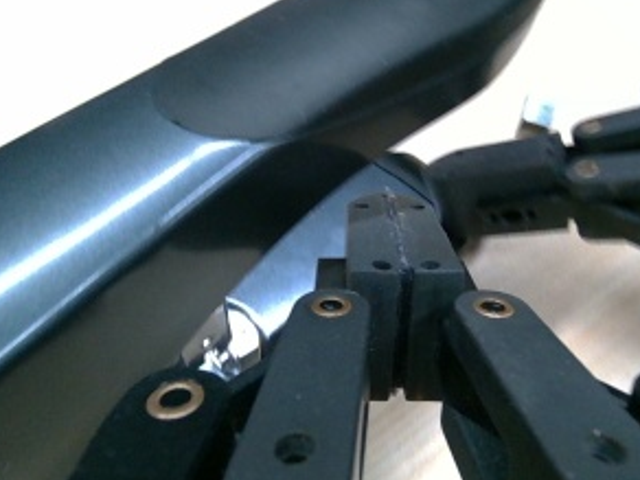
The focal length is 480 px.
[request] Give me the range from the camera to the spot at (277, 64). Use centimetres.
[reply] 8 centimetres.
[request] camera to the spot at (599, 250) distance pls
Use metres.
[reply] 0.17 metres.
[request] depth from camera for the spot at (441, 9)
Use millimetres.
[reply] 86 millimetres.
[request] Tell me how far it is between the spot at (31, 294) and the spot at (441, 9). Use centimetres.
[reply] 8 centimetres.
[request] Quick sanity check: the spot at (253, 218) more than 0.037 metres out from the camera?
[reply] Yep.
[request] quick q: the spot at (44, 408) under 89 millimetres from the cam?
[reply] Yep.
